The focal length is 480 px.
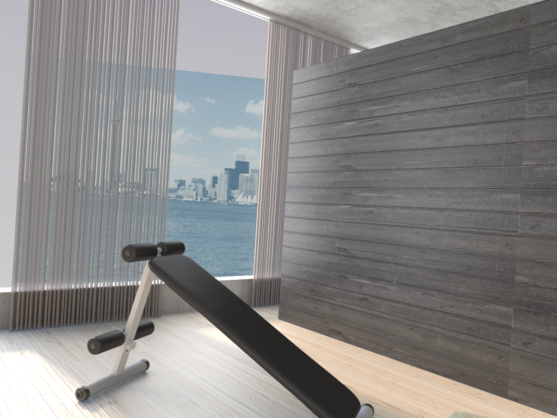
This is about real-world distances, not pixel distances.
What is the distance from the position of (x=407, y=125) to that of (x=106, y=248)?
2378 mm

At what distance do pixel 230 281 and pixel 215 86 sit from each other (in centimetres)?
3010

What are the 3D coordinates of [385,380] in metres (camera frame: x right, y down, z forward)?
(0.62, 0.99, 2.79)

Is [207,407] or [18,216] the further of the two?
[18,216]

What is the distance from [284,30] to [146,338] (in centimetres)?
308

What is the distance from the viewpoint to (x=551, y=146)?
2.50 meters

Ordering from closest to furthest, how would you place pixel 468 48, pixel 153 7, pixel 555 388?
pixel 555 388 → pixel 468 48 → pixel 153 7

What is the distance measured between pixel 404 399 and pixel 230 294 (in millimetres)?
1073

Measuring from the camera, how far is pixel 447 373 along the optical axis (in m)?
2.89

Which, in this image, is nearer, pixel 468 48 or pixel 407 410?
pixel 407 410

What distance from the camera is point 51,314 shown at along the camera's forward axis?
11.4 ft

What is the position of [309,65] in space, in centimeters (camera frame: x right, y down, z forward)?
(32, -145, 487)

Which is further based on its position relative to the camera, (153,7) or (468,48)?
(153,7)

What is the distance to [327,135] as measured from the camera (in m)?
3.79

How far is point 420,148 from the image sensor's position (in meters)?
3.12

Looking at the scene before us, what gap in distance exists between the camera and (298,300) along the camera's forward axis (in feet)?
13.0

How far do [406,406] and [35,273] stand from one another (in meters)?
2.59

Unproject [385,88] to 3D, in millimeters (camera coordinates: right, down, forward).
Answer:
(748, -839, 3358)

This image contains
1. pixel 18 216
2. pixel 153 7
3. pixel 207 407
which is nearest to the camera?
pixel 207 407

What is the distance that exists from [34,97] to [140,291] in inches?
70.5

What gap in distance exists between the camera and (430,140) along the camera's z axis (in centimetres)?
306

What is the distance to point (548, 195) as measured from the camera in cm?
250

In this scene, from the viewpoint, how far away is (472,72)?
286 centimetres
